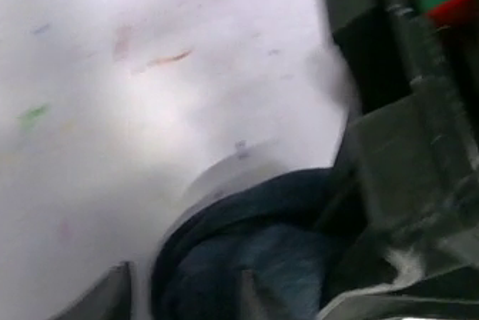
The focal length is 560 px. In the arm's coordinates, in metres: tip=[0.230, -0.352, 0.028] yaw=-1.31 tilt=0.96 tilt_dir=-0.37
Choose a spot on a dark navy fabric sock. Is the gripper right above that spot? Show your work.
Dark navy fabric sock: at (257, 230)
Where the gripper would land: (177, 277)
Error right in the picture ≈ 0.026 m
Error up in the picture ≈ 0.011 m
Picture right, in the arm's axes = (cos(yaw), sin(yaw)) = (cos(-1.31), sin(-1.31)) = (0.258, -0.966)
Picture up, in the arm's axes = (-sin(yaw), cos(yaw)) = (0.966, 0.258)
Move = error right * picture right + error up * picture up = 0.026 * (0.258, -0.966) + 0.011 * (0.966, 0.258) = (0.017, -0.022) m
New position = tip + move = (0.230, -0.352) + (0.017, -0.022) = (0.247, -0.374) m
Distance to move = sqrt(0.017^2 + (-0.022)^2) = 0.028 m
Lined up (within 0.02 m)? 0.028 >= 0.02, so no
